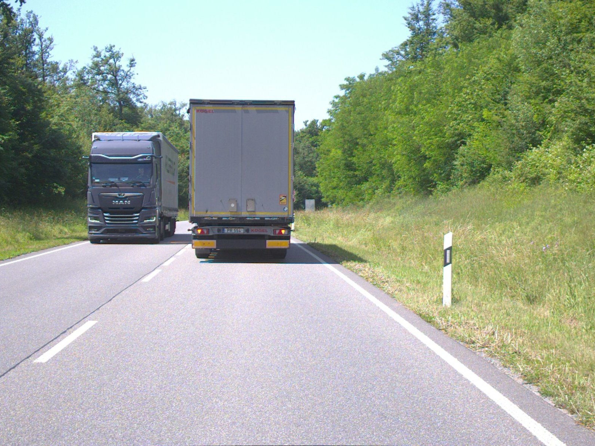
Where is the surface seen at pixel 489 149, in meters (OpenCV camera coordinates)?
(8.04, -3.03, 53.33)

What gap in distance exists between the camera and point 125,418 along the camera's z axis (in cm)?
896

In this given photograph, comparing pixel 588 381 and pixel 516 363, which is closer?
pixel 588 381

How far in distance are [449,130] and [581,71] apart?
67.9 ft

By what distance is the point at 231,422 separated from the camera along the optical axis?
875cm

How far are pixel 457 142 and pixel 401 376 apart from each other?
4794 centimetres

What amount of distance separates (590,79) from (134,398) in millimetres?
30066

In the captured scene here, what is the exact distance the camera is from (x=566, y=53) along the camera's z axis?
46.2m

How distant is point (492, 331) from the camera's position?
588 inches

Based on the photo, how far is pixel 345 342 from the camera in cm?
1389

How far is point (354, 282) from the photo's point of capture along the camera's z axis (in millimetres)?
24292

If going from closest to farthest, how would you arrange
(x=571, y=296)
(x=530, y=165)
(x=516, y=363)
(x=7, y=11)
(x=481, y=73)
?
(x=516, y=363) < (x=571, y=296) < (x=530, y=165) < (x=481, y=73) < (x=7, y=11)

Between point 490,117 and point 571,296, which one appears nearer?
point 571,296

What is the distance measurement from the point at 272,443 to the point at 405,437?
0.91 meters

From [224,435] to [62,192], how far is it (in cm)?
6704

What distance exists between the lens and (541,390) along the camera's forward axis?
10567 mm

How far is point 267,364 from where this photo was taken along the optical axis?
39.2ft

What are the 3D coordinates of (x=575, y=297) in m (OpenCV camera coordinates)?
(3.65, 0.97, 16.74)

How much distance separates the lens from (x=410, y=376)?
11.1 metres

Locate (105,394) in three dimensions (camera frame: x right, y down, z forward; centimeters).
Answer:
(-150, 134, 998)

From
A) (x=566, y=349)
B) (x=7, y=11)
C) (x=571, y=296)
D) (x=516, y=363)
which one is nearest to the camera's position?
(x=516, y=363)

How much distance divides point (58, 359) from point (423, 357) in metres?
3.55

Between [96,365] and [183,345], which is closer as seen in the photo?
[96,365]
